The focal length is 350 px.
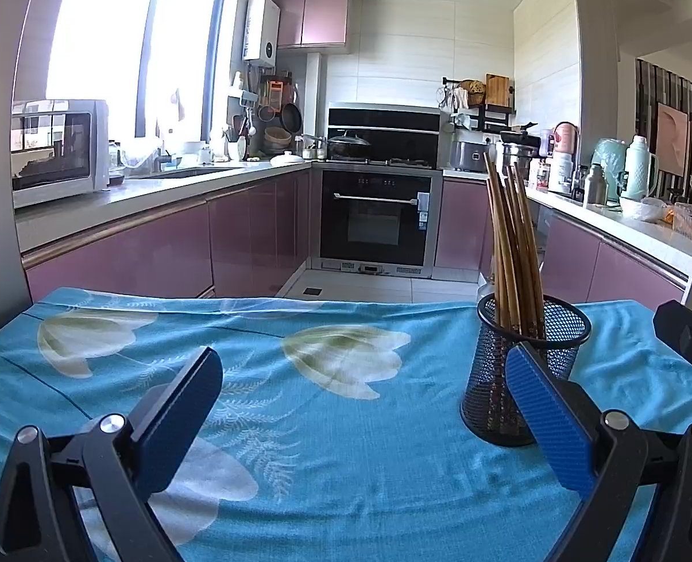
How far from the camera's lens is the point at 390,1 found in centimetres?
231.5

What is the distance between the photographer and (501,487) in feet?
0.648

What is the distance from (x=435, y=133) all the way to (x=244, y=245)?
1.895 meters

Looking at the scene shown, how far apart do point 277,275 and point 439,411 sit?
1818mm

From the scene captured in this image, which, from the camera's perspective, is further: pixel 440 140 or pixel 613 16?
pixel 440 140

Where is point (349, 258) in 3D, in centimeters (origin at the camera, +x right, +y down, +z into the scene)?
(2.6, -16.7, 263.9)

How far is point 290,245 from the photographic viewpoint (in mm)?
2265

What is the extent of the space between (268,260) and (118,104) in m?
1.158

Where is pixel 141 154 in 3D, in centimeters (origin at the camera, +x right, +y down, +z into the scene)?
(-92.8, -54.3, 131.9)

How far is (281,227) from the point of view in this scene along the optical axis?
2.011 m

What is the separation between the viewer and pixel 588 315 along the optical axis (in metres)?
0.431

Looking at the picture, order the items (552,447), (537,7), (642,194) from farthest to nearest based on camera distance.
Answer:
(537,7)
(642,194)
(552,447)

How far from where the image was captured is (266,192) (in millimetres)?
1690

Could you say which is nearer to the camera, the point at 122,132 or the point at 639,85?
the point at 122,132

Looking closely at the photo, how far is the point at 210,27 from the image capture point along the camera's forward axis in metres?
1.902

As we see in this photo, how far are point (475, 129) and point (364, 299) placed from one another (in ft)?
5.577

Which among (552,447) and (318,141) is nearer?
(552,447)

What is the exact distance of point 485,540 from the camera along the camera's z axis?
0.159m

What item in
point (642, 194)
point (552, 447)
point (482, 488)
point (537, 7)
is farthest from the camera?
point (537, 7)

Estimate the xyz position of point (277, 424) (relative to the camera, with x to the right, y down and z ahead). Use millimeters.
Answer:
(-55, 114, 261)

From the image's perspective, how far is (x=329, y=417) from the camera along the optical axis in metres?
0.272

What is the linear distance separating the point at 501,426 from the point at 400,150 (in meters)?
2.672

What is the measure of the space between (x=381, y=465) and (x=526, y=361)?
170mm
